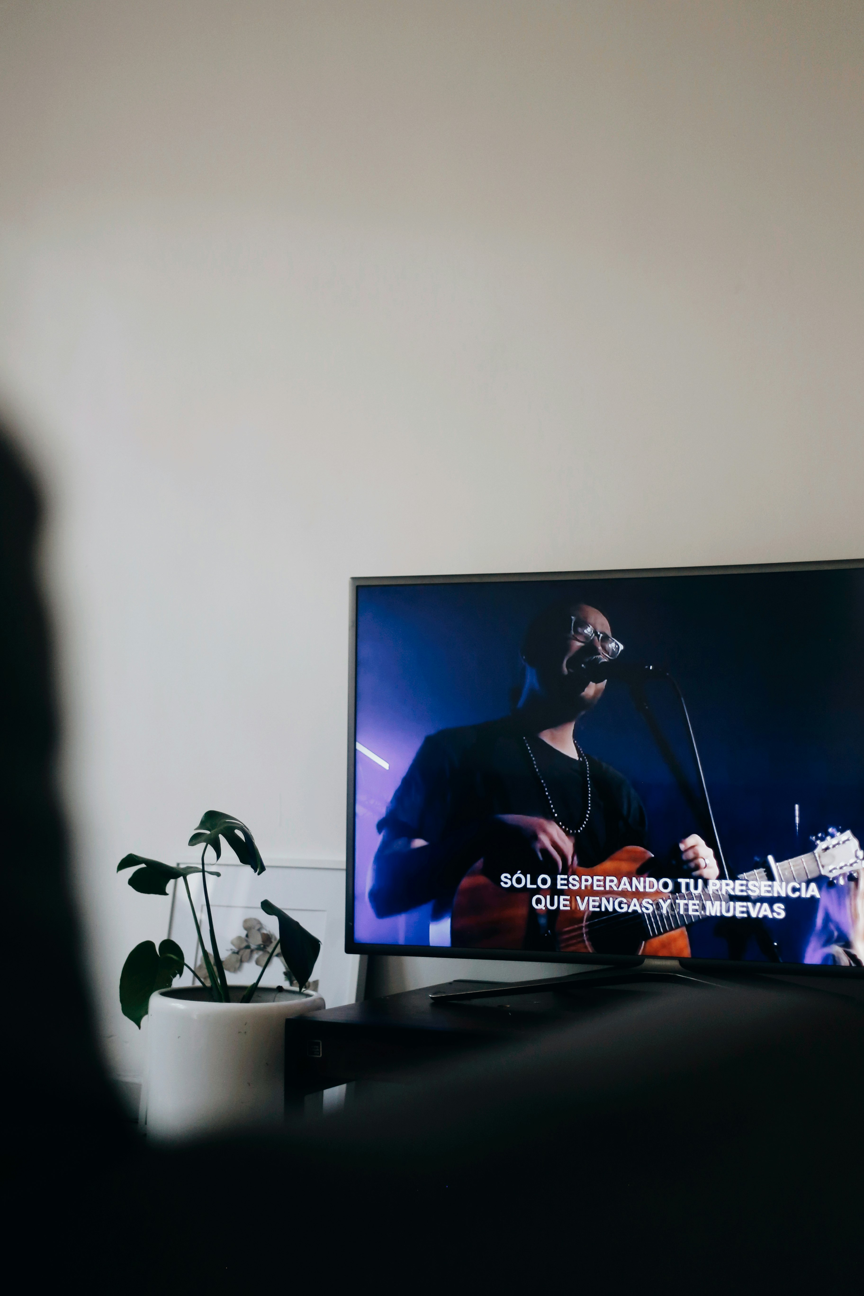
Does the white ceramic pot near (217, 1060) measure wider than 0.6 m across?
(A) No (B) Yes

(A)

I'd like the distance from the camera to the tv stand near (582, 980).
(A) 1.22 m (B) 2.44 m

(B)

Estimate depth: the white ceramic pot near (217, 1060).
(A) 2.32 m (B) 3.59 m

(A)

